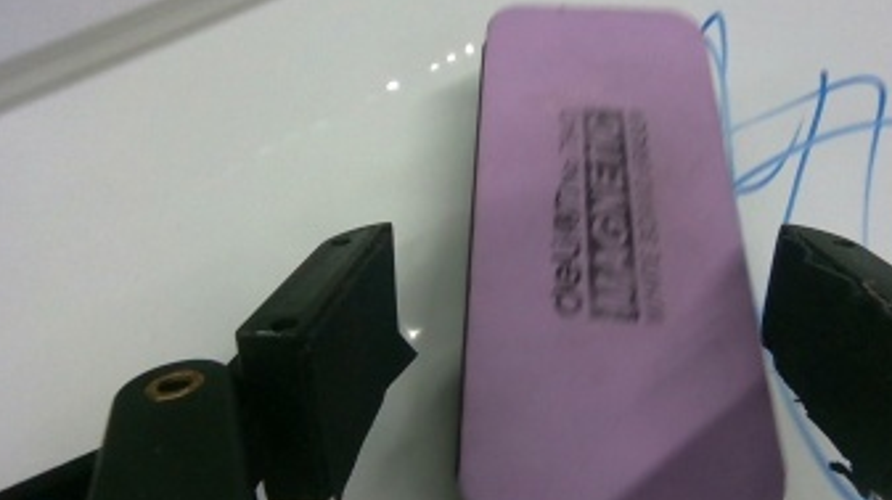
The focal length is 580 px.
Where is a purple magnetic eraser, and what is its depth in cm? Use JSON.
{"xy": [620, 440], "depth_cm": 9.4}
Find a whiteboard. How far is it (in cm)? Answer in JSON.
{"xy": [273, 133], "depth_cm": 15.0}
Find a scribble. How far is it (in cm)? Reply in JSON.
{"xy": [758, 178], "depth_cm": 14.8}
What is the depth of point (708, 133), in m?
0.122
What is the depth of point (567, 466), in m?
0.092
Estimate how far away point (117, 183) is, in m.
0.141
